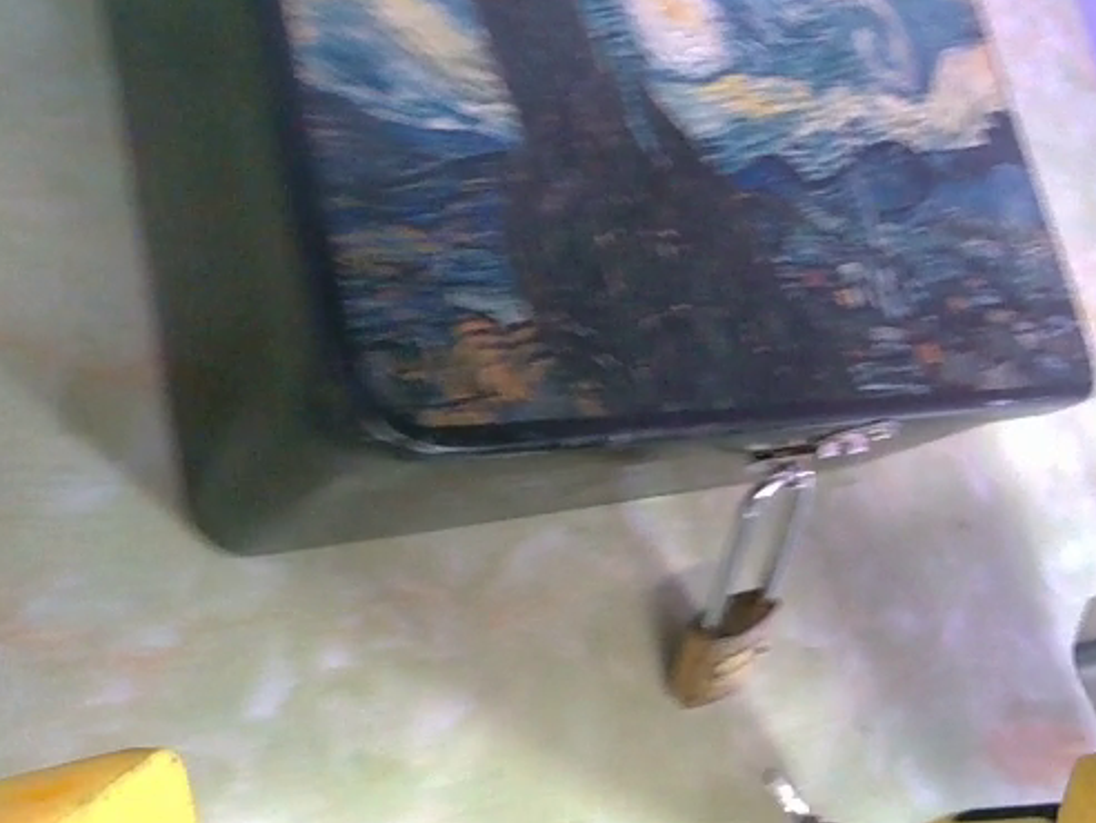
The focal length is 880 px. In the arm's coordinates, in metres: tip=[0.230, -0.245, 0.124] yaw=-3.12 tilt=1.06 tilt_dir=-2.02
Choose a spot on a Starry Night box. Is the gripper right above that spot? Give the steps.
Starry Night box: pixel (659, 183)
Spot straight below the gripper: (284, 772)
Gap right in the image ≈ 0.024 m
Gap up in the image ≈ 0.102 m
Image right, in the arm's axes = (cos(yaw), sin(yaw)) = (cos(-3.12), sin(-3.12)) = (-1.000, -0.022)
Image up, in the arm's axes = (-sin(yaw), cos(yaw)) = (0.022, -1.000)
Move = gap right · image right + gap up · image up = 0.024 · (-1.000, -0.022) + 0.102 · (0.022, -1.000) = (-0.022, -0.103) m
Target = tip + move = (0.230, -0.245) + (-0.022, -0.103) = (0.208, -0.348) m
Length of the move = √((-0.022)² + (-0.103)²) = 0.105 m
Lined up (within 0.02 m)? 0.105 ≥ 0.02, so no
